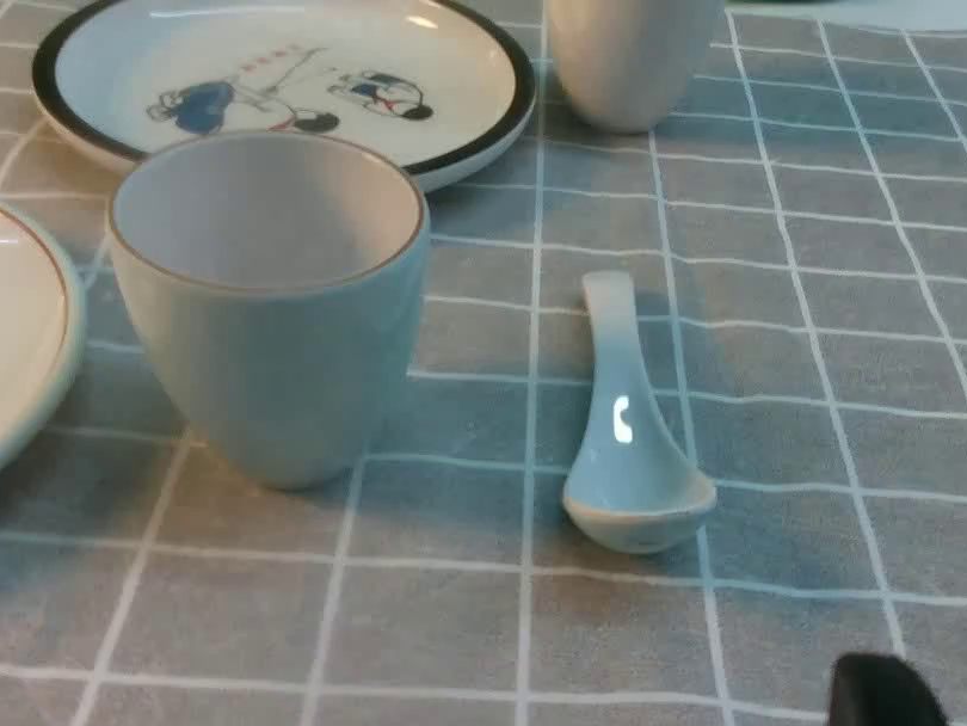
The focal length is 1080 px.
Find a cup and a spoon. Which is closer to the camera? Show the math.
Cup: at (266, 297), depth ~ 23.7 cm
Spoon: at (626, 441), depth ~ 31.6 cm
Comparison: 23.7 < 31.6
Closer: cup
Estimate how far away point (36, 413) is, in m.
0.28
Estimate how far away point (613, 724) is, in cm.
25.6
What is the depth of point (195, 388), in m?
0.26
